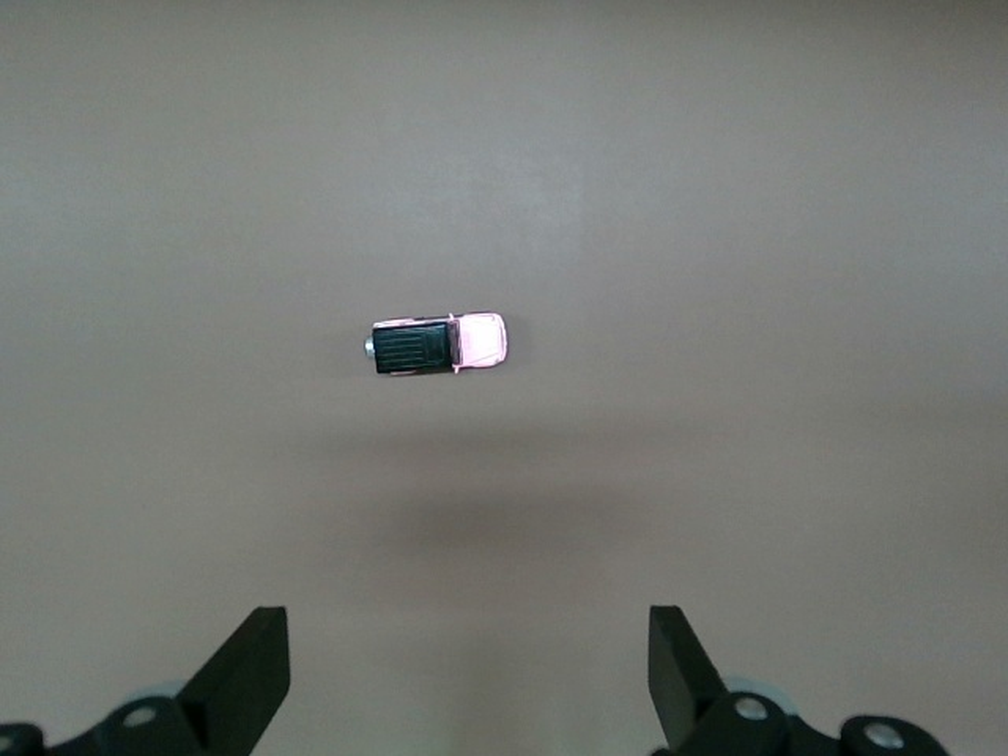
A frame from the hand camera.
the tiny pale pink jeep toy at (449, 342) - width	5.1 centimetres.
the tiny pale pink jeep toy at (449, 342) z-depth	56.6 centimetres.
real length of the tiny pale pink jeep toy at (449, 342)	13.1 centimetres.
